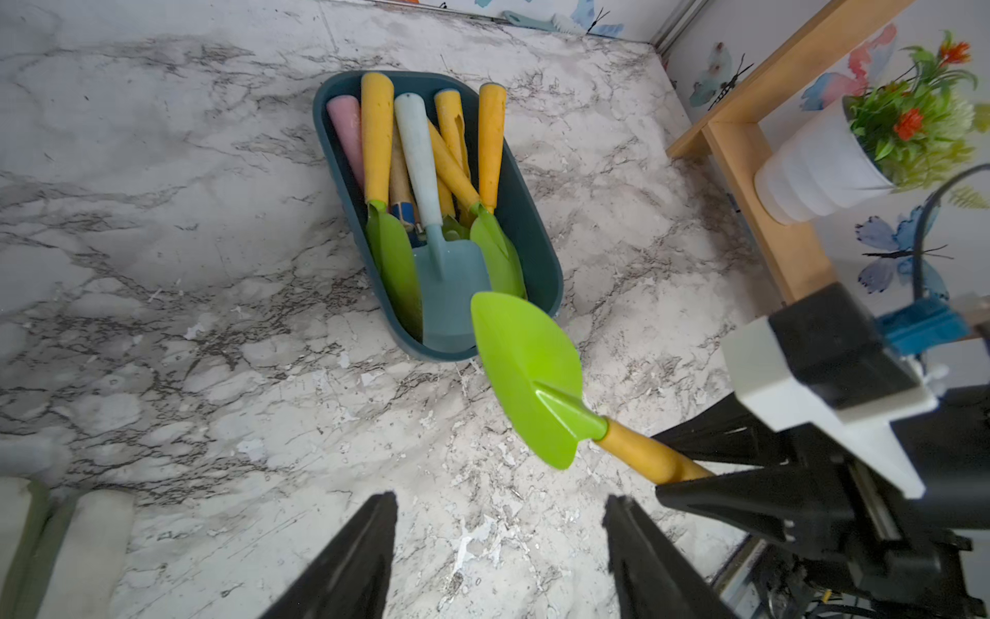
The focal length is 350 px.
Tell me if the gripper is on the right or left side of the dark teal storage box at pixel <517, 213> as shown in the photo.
left
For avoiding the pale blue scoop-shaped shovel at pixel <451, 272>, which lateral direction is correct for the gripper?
right
